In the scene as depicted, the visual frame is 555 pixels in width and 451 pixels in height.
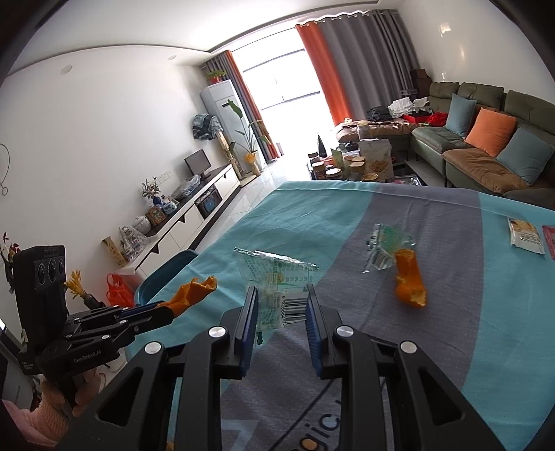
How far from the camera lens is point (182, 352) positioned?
0.067 m

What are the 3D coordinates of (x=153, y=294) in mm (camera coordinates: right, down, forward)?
(-312, 133, 447)

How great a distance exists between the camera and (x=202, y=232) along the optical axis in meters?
2.139

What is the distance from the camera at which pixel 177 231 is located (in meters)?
1.816

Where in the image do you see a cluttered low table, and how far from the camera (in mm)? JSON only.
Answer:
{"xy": [361, 163], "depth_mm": 866}

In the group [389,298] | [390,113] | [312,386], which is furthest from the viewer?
[390,113]

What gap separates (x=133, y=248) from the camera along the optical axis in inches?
59.66

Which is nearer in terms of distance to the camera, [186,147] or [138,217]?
[138,217]

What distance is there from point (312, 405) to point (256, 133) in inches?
148.74

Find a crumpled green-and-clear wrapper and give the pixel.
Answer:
(385, 245)

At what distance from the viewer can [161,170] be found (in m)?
2.100

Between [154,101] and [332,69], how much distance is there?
267.0cm

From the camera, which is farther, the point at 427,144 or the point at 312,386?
the point at 427,144

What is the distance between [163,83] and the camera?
208.0 centimetres

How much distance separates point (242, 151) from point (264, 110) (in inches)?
39.84

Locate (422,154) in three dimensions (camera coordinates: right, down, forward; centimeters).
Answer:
(136.0, -81.2, 157.4)

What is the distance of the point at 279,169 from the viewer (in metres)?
3.145

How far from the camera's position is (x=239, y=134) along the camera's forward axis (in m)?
3.067

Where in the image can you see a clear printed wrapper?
(278,278)

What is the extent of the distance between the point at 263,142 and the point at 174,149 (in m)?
1.634
